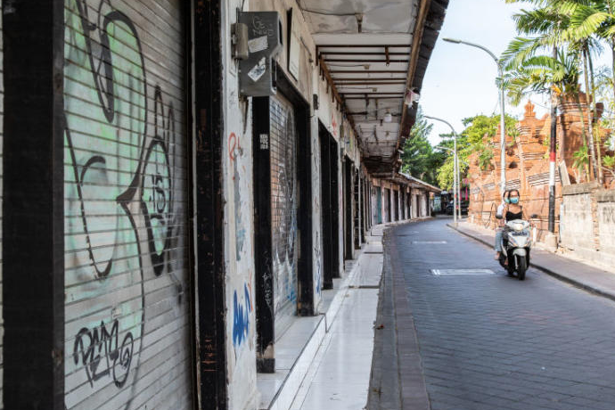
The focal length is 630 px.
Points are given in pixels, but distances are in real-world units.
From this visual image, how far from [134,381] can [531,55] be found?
1977 centimetres

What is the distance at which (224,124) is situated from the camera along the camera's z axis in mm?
3367

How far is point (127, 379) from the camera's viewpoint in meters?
2.59

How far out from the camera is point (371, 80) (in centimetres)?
1031

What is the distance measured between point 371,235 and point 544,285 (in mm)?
16180

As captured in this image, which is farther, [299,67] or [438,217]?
[438,217]

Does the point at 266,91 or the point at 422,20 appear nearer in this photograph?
the point at 266,91

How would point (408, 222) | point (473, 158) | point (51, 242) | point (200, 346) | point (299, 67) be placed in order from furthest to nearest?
point (408, 222)
point (473, 158)
point (299, 67)
point (200, 346)
point (51, 242)

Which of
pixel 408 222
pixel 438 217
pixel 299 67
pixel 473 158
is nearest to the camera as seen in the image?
pixel 299 67

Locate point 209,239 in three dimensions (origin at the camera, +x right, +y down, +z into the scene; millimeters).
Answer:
(-515, 181, 3310)

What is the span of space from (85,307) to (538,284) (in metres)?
11.0

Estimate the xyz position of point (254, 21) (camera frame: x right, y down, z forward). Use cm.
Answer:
(-33, -114, 393)

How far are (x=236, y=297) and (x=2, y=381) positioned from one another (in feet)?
6.43

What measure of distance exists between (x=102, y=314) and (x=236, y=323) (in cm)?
129

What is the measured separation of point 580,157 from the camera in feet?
68.7

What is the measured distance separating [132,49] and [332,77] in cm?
749

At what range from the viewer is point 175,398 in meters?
3.13

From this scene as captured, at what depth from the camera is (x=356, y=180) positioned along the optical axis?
64.1 ft

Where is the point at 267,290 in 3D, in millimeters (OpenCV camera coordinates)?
(-331, 710, 5229)

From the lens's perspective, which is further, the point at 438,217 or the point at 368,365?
the point at 438,217

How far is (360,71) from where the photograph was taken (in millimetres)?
9610

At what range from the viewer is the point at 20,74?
153 cm

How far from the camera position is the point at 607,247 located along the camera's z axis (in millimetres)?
13843
